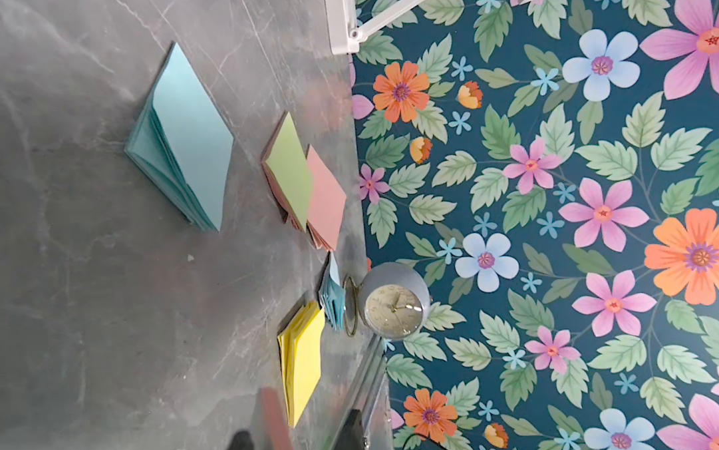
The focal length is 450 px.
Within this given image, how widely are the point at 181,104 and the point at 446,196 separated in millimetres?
539

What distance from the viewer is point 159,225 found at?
22.2cm

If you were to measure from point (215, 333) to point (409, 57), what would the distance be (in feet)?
1.803

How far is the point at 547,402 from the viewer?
0.750 metres

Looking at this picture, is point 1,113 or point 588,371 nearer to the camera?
point 1,113

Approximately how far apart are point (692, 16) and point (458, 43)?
28.2 cm

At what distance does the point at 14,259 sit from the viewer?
14.4cm

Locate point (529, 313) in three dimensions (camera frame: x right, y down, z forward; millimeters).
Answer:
(253, 125, 730)

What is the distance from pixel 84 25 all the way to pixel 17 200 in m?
0.079

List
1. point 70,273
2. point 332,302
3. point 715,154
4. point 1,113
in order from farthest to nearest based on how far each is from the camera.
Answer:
point 715,154 → point 332,302 → point 70,273 → point 1,113

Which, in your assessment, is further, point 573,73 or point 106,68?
point 573,73

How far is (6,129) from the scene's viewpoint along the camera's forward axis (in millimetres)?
142

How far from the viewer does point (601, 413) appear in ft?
2.409

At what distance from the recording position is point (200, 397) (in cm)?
25.2

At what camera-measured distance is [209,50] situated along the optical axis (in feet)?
0.903

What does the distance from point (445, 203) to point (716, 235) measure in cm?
34.5

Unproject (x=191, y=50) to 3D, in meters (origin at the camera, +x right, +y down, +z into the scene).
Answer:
(-0.103, -0.099, 0.254)

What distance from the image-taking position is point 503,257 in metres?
0.723

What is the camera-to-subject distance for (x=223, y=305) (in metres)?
0.283

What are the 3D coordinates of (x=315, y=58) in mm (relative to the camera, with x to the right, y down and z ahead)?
(-53, -178, 497)

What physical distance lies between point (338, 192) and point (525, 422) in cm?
49.8

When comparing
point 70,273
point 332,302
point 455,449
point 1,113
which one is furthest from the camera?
point 455,449

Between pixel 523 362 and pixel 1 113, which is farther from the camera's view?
pixel 523 362
